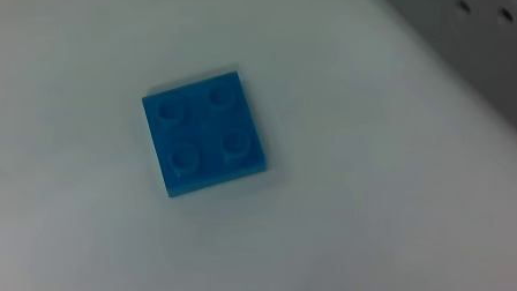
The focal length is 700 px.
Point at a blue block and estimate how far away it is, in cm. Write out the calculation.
Position in the image: (200, 121)
Endpoints: (190, 85), (218, 182)
Span in pixels = √((218 - 190)² + (182 - 85)²) = 101 px
True span ≈ 3.2 cm
Distance = focal length · true span / span in pixels = 700 · 3.2 / 101 = 22.2 cm
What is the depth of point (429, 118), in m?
0.22
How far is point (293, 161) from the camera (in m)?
0.22
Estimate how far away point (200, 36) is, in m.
0.23
